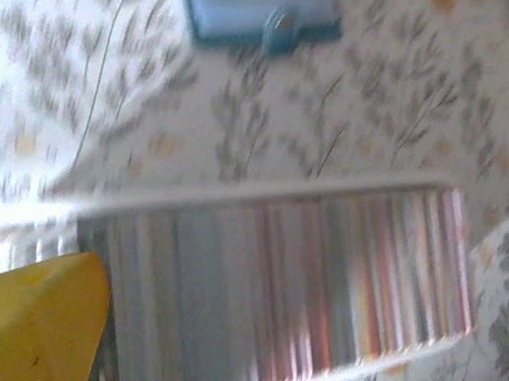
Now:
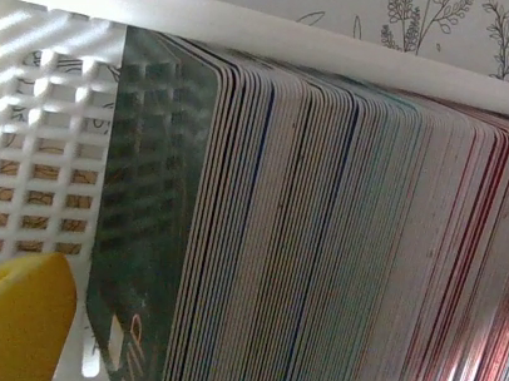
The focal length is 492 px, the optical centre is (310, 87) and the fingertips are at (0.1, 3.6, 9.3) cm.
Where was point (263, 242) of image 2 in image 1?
[151, 294]
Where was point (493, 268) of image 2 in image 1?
[290, 281]
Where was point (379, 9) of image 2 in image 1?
[212, 164]
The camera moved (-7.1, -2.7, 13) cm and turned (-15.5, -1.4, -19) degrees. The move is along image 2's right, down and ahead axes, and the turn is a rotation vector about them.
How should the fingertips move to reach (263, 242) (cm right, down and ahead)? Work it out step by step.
Same point in image 1: (151, 294)
Lens distortion: small
With the camera's turn undone = (151, 294) rotated by (15.5, 1.4, 19) degrees = (139, 96)
Disparity in y = 96 - 242 = -146 px
Pixels from centre = 96 - 87 = 9 px
Depth = (focal length · move down - pixels from centre · move ahead) / disparity = (492 · (-2.7) - 9 · 13) / (-146) = (-1328.4 - 117) / (-146) = -1445.4 / (-146) = 9.9 cm
Right of the camera = (x - centre x) · depth / focal length = (263 - 310) · 9.9 / 492 = -0.9 cm
Down from the camera = (y - centre y) · depth / focal length = (242 - 87) · 9.9 / 492 = 3.1 cm
From the fingertips = (right, down, depth) - fingertips = (-0.9, 3.1, 9.9) - (0.1, 3.6, 9.3) = (-1.0, -0.5, 0.6) cm
Would the fingertips close on that exact spot? maybe
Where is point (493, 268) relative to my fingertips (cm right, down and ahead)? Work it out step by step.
Same point in image 1: (290, 281)
Lens distortion: small
With the camera's turn undone = (290, 281) rotated by (15.5, 1.4, 19) degrees = (266, 127)
Disparity in x = 266 - 493 = -227 px
Pixels from centre = 266 - 310 = -44 px
Depth = (focal length · move right - pixels from centre · move ahead) / disparity = (492 · (-7.1) - (-44) · 13) / (-227) = (-3493.2 - (-572)) / (-227) = -2921.2 / (-227) = 12.9 cm
Right of the camera = (x - centre x) · depth / focal length = (493 - 310) · 12.9 / 492 = 4.8 cm
Down from the camera = (y - centre y) · depth / focal length = (268 - 87) · 12.9 / 492 = 4.7 cm
From the fingertips = (right, down, depth) - fingertips = (4.8, 4.7, 12.9) - (0.1, 3.6, 9.3) = (4.7, 1.1, 3.6) cm
Would the fingertips close on that exact spot? no
